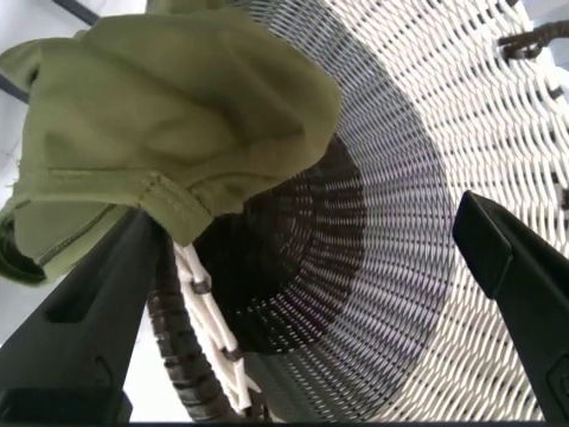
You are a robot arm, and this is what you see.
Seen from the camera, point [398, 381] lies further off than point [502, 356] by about 2.8 in.
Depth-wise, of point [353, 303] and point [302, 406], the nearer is point [302, 406].
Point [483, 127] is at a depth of 14.1 in.
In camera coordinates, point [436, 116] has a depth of 15.5 in.
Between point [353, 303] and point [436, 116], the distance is 10.9 in.
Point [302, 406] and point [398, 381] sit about 4.4 in from each other.
